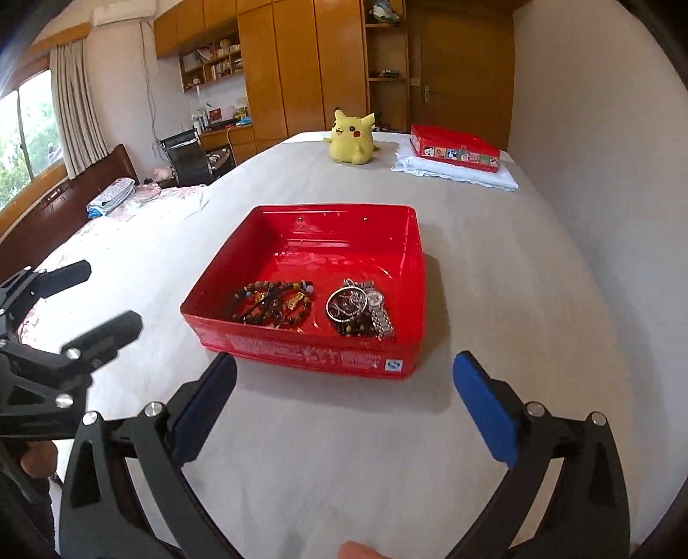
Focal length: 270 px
Measure how far the surface at column 389, row 375 and the surface at column 169, row 101 are from each other. Round it. Reply in plain English. The distance is about 353 cm.
What's the distance from my viewpoint to the surface at column 238, row 255? Round it. Reply in plain English. The surface at column 238, row 255 sits about 35 cm away.
what is distance of the surface at column 152, row 120 to the camera
Round it. Reply in plain English. It's 192 cm away.
How far away does the surface at column 214, row 174 sit from the point where this was shot? Round it. Reply in plain English. Close to 210 cm.
